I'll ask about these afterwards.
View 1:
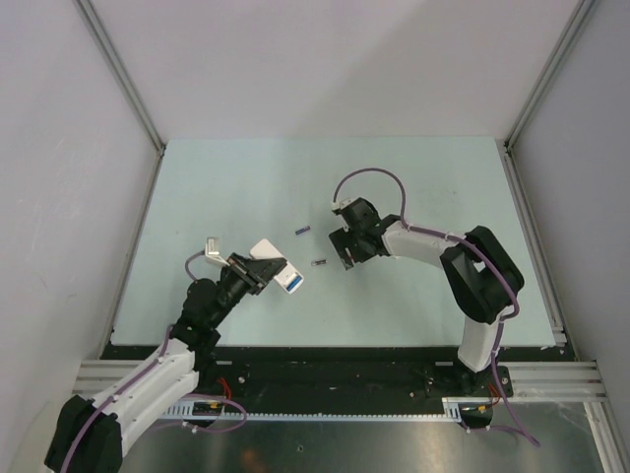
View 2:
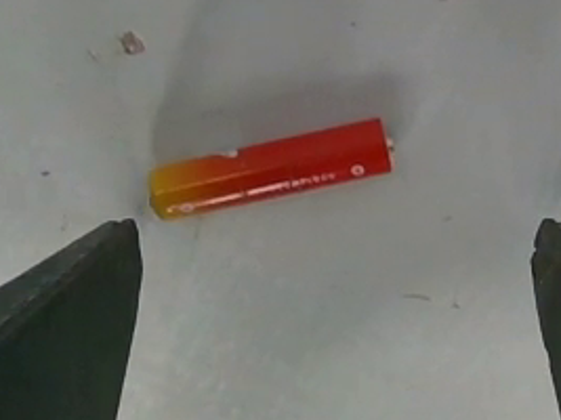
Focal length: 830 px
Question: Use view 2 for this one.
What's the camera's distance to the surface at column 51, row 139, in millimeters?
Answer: 152 mm

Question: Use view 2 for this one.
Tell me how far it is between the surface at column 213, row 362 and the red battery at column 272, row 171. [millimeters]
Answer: 49 mm

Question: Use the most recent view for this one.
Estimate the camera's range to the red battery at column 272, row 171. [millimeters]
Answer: 145 mm

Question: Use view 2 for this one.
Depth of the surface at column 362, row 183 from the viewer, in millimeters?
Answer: 153 mm

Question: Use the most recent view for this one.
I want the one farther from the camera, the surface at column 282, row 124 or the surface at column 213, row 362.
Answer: the surface at column 213, row 362

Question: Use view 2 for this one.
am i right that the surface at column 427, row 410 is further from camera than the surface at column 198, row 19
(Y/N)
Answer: Y

